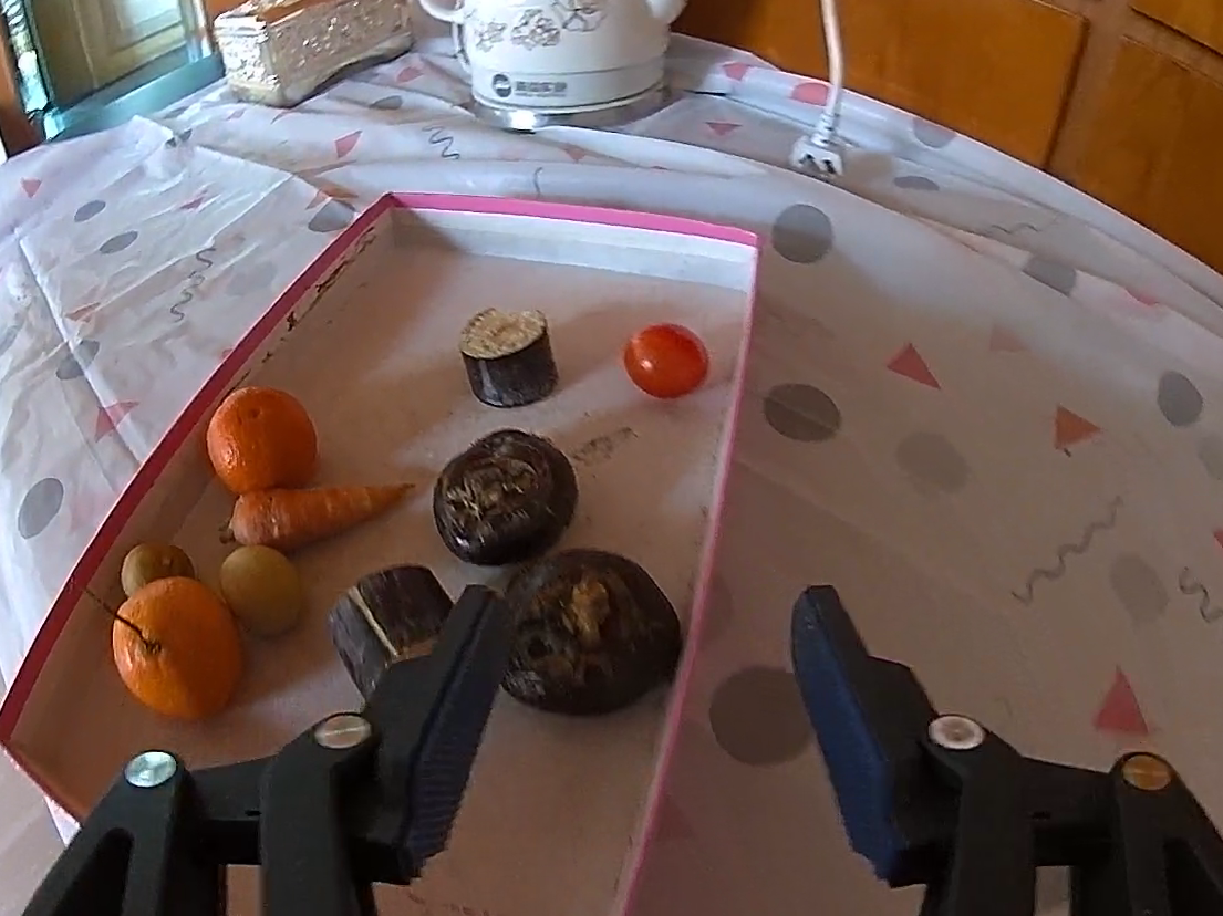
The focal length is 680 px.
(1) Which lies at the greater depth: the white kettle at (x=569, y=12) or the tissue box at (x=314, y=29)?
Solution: The tissue box, by depth.
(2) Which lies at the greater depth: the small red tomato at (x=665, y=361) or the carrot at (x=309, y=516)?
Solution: The small red tomato, by depth.
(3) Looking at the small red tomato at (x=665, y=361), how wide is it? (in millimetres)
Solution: I'd estimate 30 mm.
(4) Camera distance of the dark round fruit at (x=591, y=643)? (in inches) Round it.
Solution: I'd estimate 6 in.
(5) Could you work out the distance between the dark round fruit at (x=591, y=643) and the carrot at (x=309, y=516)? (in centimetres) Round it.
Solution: Estimated: 10 cm.
